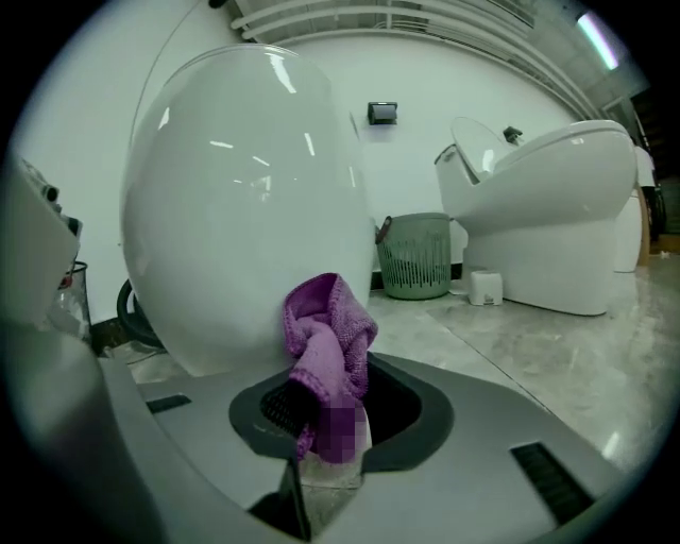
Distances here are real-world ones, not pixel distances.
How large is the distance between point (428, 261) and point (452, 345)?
0.352m

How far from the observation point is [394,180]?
829mm

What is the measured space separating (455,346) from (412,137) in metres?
1.150

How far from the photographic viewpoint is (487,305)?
0.386m

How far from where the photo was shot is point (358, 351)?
92mm

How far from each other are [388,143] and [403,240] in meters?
0.716

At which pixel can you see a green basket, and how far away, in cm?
[415, 255], 54.4 cm

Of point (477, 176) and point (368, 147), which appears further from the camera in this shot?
point (368, 147)

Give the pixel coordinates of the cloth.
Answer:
[327,350]

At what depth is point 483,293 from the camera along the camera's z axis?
0.398 meters

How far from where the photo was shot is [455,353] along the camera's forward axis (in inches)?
8.92

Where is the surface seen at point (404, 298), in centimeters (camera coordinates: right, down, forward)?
(24.4, 10.8, 59.7)

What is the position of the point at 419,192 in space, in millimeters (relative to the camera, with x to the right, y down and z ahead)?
(449, -450, 824)

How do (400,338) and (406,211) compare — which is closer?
(400,338)

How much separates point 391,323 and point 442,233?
0.387 meters

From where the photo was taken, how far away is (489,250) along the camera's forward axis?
470 millimetres

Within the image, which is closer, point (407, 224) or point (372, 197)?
point (407, 224)

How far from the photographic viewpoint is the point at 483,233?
0.481 metres

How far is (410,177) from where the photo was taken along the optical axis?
82.0 centimetres
